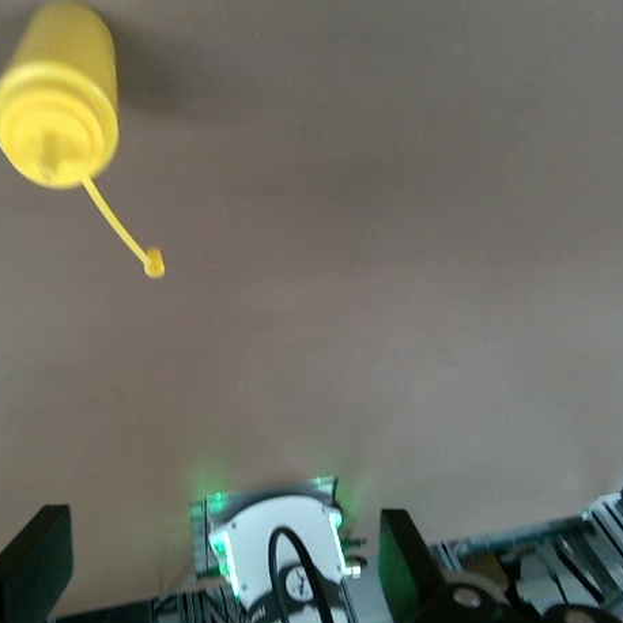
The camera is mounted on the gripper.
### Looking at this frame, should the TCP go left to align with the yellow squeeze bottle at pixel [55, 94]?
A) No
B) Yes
B

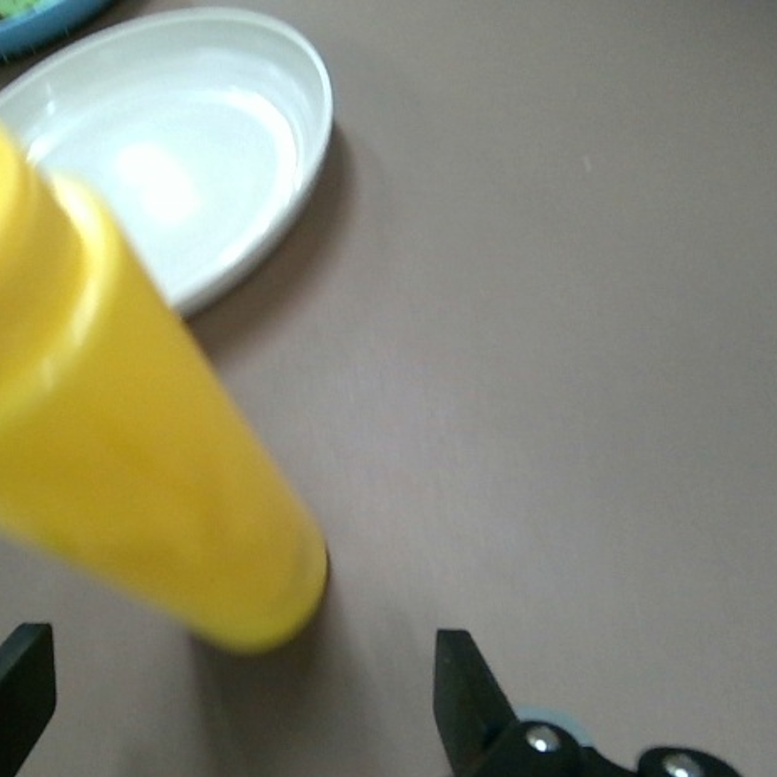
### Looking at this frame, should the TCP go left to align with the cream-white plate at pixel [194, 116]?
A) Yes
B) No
A

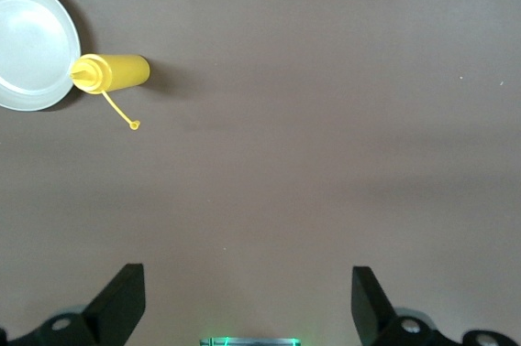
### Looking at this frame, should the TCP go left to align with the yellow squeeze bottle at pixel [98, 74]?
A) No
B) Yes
B

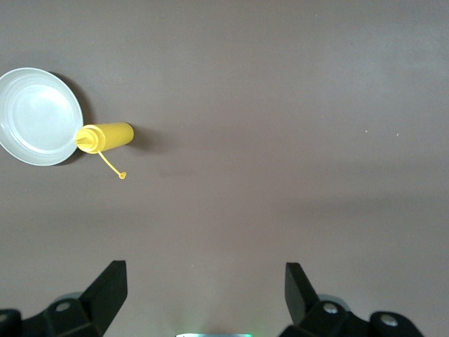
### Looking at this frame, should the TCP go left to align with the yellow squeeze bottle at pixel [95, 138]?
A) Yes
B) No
A

